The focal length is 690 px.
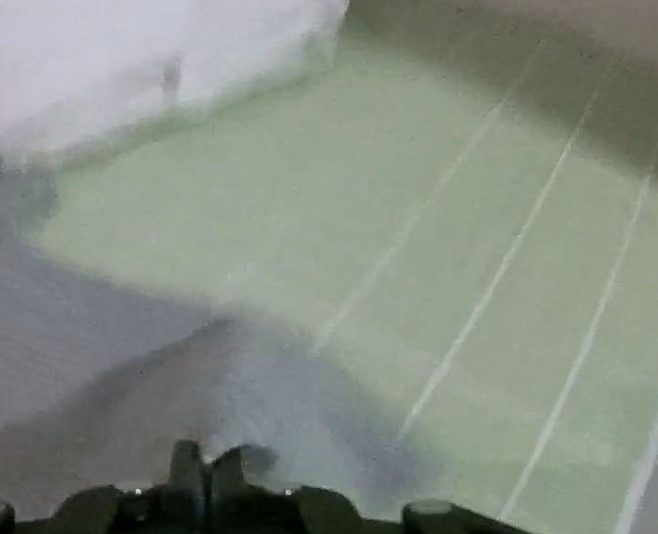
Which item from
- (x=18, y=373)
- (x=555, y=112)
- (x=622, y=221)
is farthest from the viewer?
(x=555, y=112)

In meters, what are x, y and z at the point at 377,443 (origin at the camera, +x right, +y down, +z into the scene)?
(0.017, 0.059, 0.227)

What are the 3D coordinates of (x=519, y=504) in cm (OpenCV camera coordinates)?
(6.4, 7.6, 20.9)

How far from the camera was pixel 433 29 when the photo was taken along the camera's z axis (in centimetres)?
43.9

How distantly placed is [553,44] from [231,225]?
0.873 ft

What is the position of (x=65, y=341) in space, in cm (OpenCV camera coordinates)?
(-10.4, 3.0, 25.7)

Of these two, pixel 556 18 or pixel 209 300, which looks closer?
pixel 209 300

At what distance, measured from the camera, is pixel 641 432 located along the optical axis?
228 mm

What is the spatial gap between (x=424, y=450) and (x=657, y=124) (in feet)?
0.84

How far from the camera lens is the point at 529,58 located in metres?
0.41

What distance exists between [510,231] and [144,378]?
6.66 inches

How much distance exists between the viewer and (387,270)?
0.929 ft

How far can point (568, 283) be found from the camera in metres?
0.28

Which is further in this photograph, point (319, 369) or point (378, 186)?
point (378, 186)

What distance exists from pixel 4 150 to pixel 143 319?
130mm

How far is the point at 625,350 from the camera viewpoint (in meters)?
0.25

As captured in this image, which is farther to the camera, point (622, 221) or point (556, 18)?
point (556, 18)

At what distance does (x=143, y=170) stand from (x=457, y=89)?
184 millimetres

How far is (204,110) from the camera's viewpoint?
1.135 feet

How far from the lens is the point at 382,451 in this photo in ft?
0.74

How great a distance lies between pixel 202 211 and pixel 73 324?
82 millimetres

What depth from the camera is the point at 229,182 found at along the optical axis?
12.82 inches

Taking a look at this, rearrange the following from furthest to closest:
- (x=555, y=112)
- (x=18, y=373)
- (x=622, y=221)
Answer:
(x=555, y=112) > (x=622, y=221) > (x=18, y=373)
